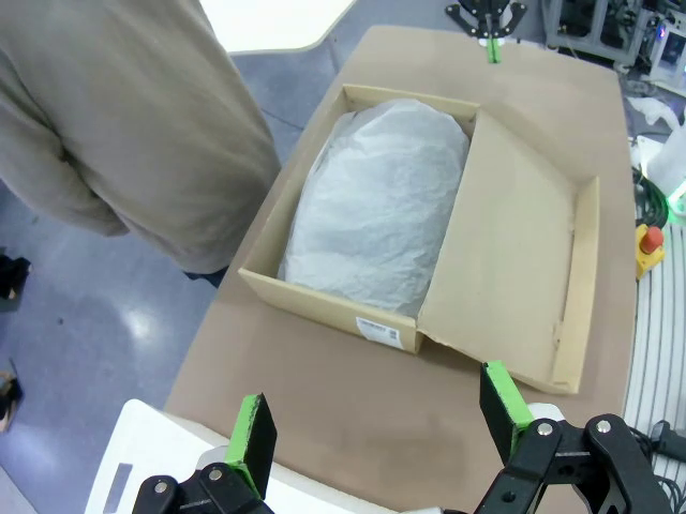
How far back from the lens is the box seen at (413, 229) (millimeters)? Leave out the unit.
424
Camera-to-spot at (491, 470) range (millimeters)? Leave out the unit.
405
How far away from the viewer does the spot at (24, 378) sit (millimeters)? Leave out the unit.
1500
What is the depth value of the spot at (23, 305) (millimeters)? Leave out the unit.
1685
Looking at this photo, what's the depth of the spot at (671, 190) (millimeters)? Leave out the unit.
607
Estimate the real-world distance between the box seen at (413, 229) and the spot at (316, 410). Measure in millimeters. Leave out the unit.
251
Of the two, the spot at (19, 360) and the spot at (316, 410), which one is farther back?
spot at (19, 360)
